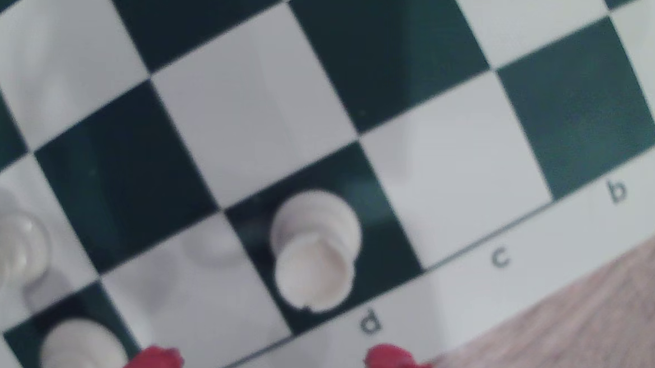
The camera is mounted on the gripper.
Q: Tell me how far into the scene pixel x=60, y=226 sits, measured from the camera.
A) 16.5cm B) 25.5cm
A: A
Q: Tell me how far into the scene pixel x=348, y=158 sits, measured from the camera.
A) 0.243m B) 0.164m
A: B
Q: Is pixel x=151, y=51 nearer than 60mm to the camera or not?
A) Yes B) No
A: B
